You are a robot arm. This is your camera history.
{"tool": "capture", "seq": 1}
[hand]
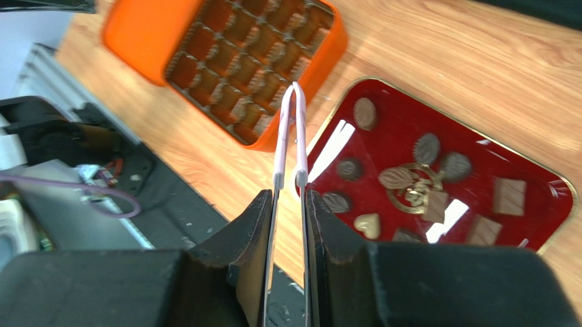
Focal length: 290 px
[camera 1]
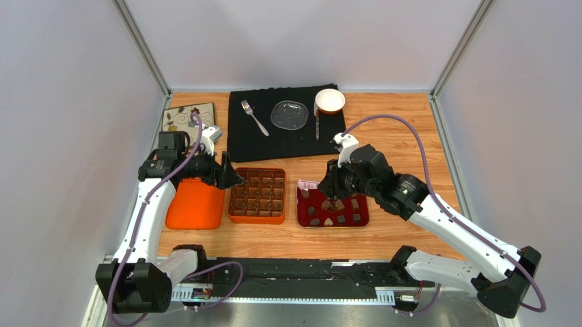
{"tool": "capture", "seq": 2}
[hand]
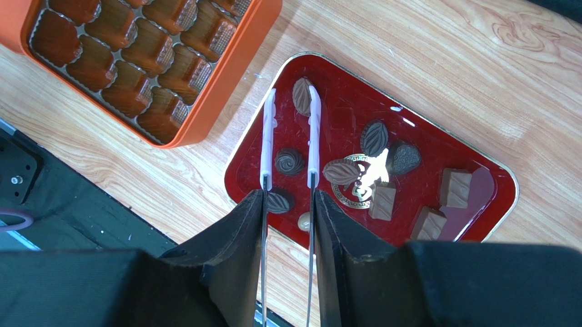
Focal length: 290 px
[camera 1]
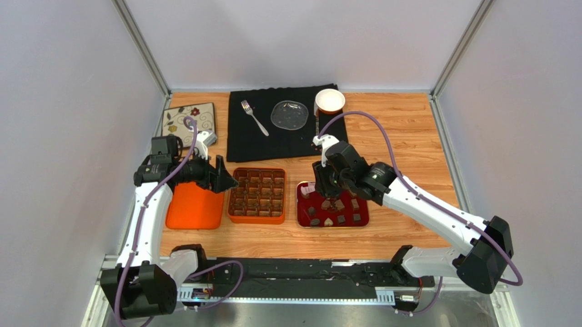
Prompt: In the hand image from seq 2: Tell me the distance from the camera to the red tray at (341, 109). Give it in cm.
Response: 28.3

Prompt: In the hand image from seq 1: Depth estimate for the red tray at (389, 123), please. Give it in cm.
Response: 33.3

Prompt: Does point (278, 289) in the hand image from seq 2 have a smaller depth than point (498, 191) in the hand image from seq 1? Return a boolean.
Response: false

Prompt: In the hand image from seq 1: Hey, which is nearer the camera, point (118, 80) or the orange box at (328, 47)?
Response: orange box at (328, 47)

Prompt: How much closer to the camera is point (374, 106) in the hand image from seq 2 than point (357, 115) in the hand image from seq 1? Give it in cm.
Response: 5.9

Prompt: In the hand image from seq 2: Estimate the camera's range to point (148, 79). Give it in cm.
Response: 26.2

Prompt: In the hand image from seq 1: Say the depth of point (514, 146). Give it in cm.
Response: 28.9

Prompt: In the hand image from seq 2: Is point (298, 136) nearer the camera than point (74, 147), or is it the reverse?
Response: point (298, 136)

